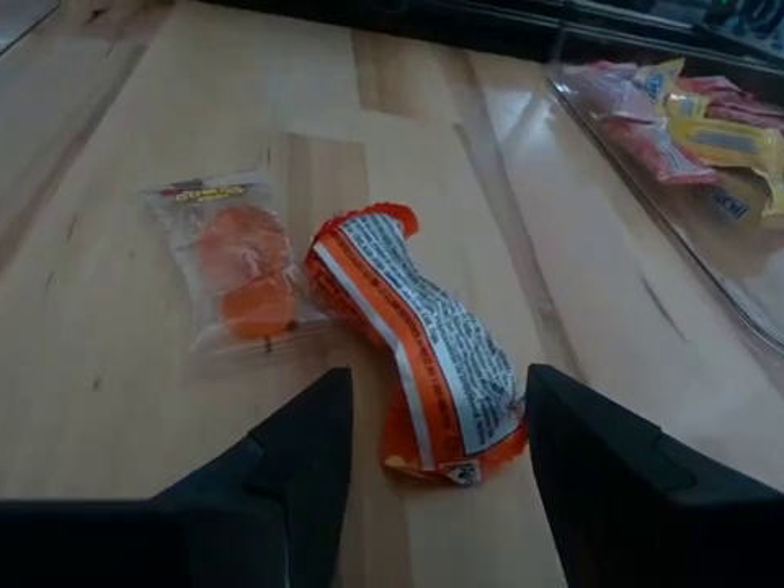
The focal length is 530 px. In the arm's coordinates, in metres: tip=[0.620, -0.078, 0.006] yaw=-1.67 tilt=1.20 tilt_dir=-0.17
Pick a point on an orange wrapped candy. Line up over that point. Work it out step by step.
Orange wrapped candy: at (412, 353)
Where the gripper would land: (427, 386)
Gap right in the picture ≈ -0.004 m
Gap up in the picture ≈ 0.004 m
Picture right, in the arm's axes = (cos(yaw), sin(yaw)) = (cos(-1.67), sin(-1.67)) = (-0.099, -0.995)
Picture up, in the arm's axes = (-sin(yaw), cos(yaw)) = (0.995, -0.099)
Move = gap right × picture right + gap up × picture up = -0.004 × (-0.099, -0.995) + 0.004 × (0.995, -0.099) = (0.004, 0.004) m
New position = tip + move = (0.620, -0.078) + (0.004, 0.004) = (0.624, -0.074) m
Distance to move = √(0.004² + 0.004²) = 0.006 m
Already lined up (within 0.02 m)? 0.006 < 0.02, so yes
